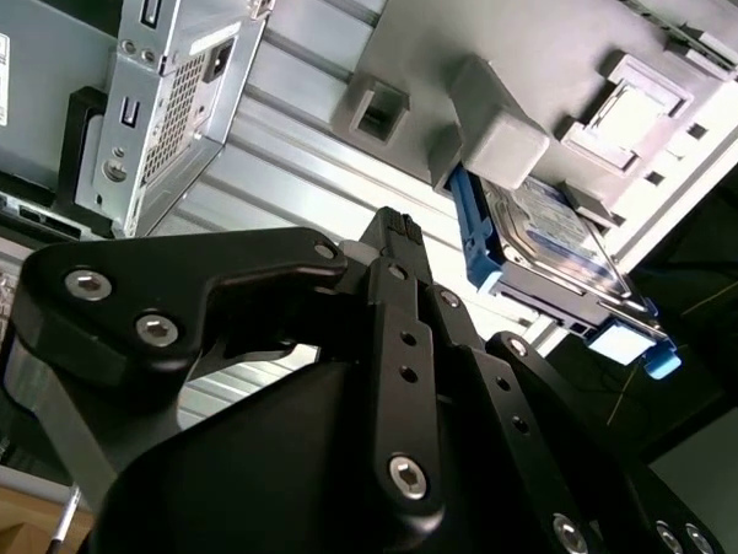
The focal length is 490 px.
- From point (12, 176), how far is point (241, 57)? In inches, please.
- around 6 in
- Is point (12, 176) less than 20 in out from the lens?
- yes
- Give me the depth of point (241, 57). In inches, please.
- around 12 in
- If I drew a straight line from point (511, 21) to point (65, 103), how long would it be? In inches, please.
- around 10 in
